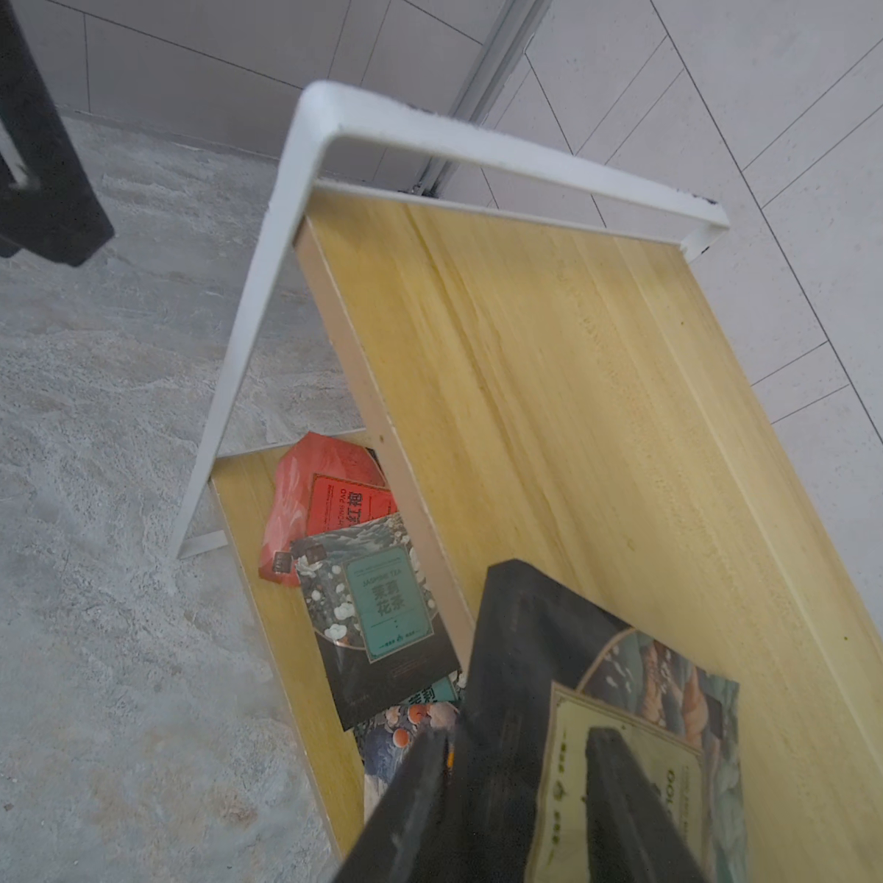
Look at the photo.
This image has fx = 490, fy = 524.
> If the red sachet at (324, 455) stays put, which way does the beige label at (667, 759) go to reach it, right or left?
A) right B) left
B) left
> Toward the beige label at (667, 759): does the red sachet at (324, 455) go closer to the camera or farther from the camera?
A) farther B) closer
B) closer
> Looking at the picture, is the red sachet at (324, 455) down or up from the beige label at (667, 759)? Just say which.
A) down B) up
B) up
